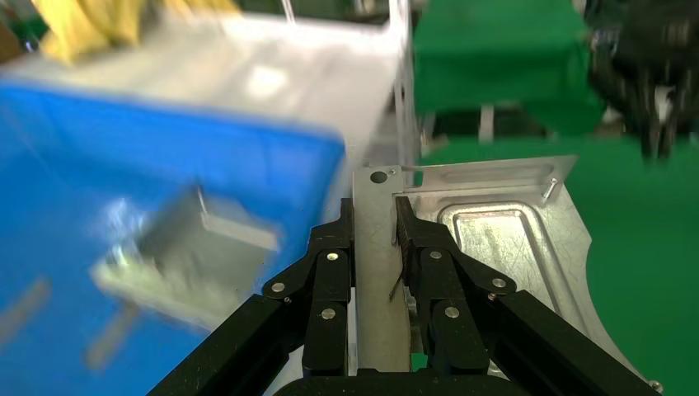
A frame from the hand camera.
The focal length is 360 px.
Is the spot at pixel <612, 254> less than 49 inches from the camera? yes
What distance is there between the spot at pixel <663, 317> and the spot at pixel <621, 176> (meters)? I get 0.288 meters.
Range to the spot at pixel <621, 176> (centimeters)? That's 65.0 centimeters.
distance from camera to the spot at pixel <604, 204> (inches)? It's about 24.0 inches away.
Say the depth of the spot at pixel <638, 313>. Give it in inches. It's roughly 18.4 inches from the lens.
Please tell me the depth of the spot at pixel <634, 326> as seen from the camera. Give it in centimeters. Maybe 45.6 centimeters.
